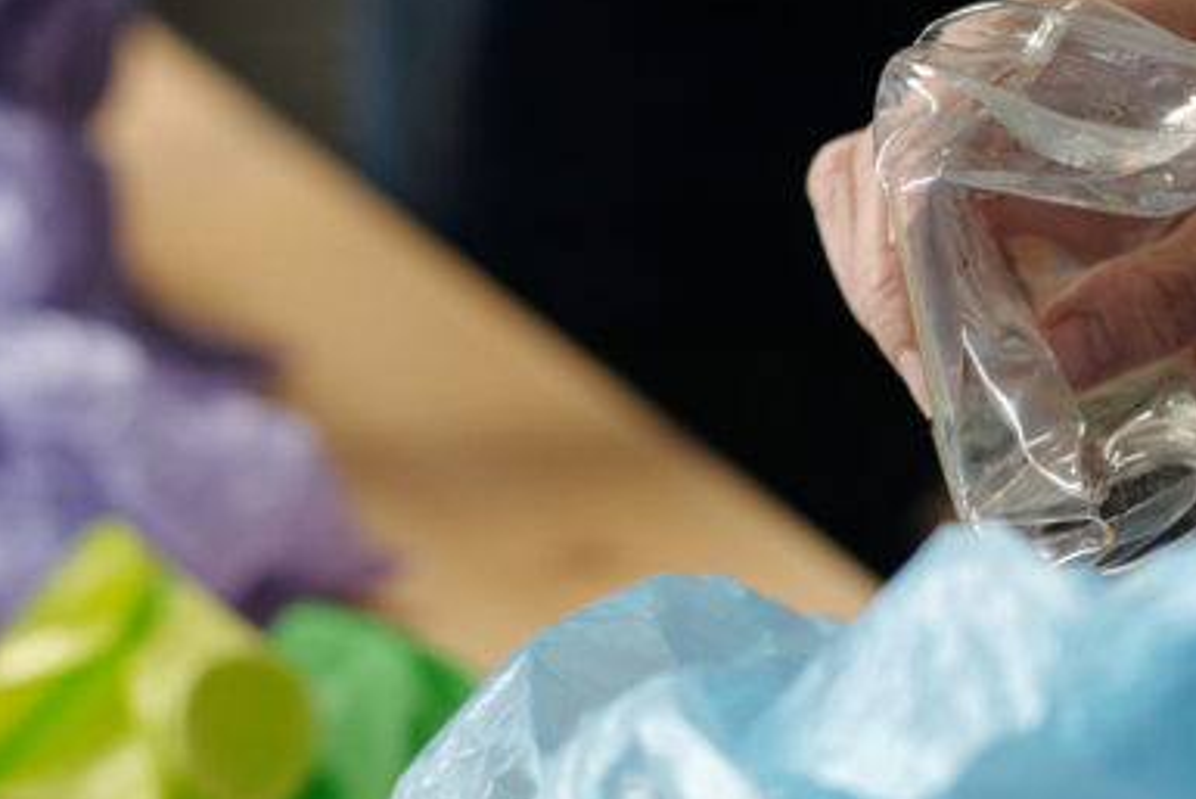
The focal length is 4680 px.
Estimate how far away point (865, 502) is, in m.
1.98
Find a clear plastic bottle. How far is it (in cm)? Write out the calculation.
Location: (1032, 222)
Edge pixels: (1057, 4), (1070, 558)
Size in pixels = sqrt((1070 - 1057)**2 + (558 - 4)**2) = 554 px
Actual size ~ 12.9 cm
Depth = focal length * actual size / size in pixels = 4680 * 12.9 / 554 = 109.0 cm
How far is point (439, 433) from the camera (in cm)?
170.3
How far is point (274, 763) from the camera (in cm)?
133.7
